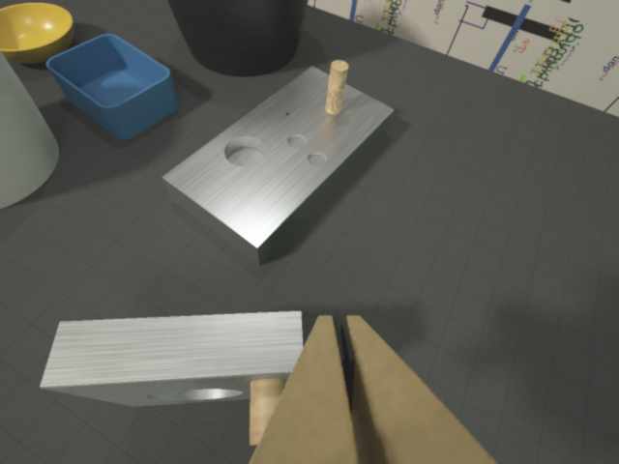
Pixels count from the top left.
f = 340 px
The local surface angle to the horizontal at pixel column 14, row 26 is 53°.
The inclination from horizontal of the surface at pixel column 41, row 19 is 55°.
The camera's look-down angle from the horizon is 59°.
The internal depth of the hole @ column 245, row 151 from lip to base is 1 cm.
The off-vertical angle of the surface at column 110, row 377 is 89°.
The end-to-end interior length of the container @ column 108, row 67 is 9 cm.
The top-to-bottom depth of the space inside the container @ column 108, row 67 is 3 cm.
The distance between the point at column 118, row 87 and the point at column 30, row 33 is 14 cm.
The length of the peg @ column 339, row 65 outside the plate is 4 cm.
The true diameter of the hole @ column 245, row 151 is 3 cm.
